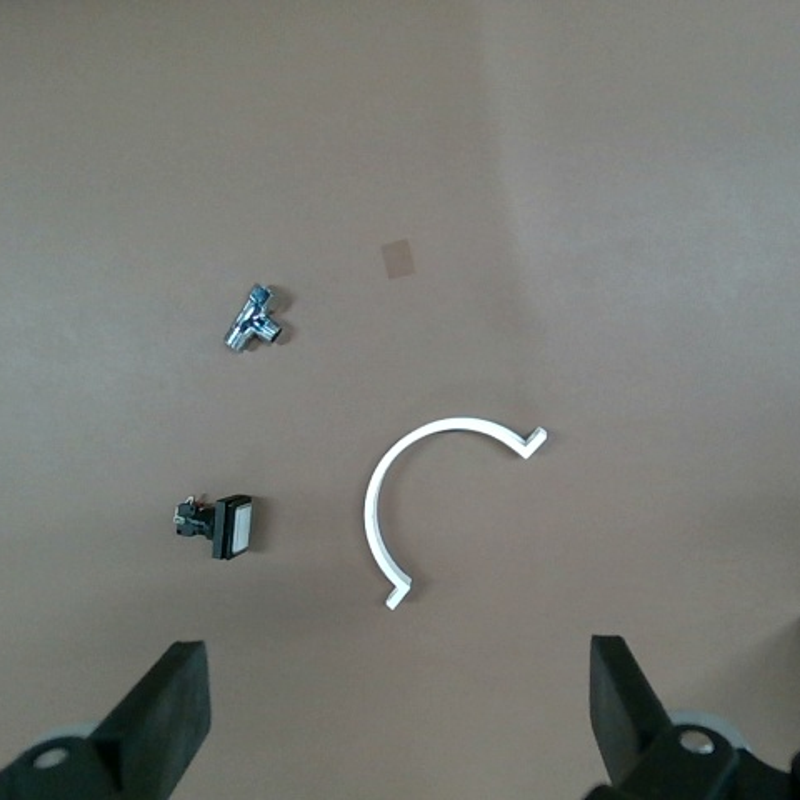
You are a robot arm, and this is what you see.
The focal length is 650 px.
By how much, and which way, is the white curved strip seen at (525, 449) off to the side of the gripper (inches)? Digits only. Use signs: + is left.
-3.1
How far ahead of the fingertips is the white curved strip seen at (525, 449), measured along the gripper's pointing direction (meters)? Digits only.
0.376
